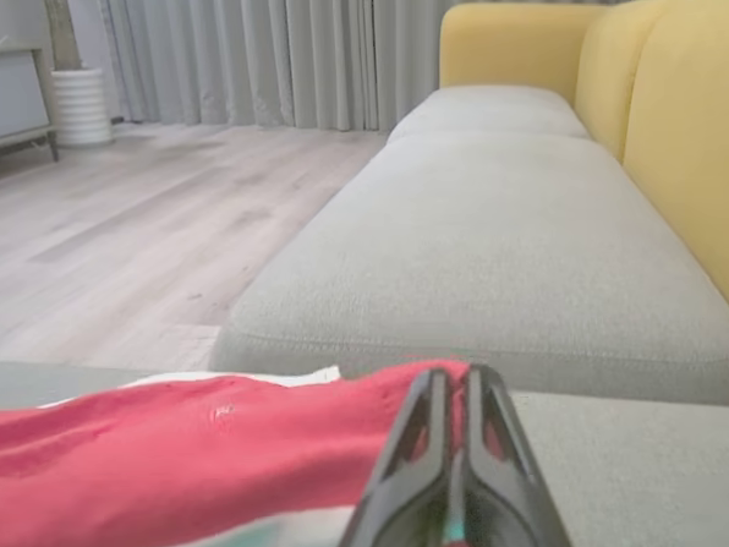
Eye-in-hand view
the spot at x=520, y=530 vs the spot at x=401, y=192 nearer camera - the spot at x=520, y=530
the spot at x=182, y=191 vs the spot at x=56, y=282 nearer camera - the spot at x=56, y=282
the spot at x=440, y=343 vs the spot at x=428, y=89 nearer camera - the spot at x=440, y=343
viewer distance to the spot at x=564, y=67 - 2.54 metres
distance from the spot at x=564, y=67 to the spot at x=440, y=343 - 2.32 metres
